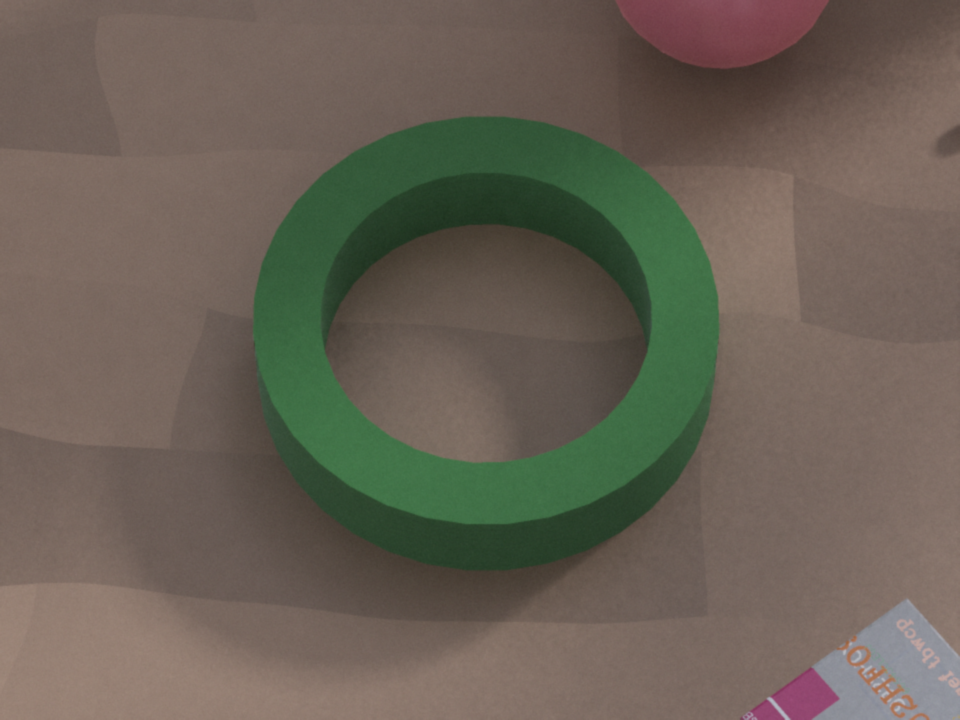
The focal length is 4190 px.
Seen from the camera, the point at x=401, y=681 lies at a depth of 37.1 inches.
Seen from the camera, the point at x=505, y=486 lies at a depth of 36.9 inches.
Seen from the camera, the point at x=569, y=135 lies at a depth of 38.6 inches.
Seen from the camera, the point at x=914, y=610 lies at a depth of 35.7 inches.
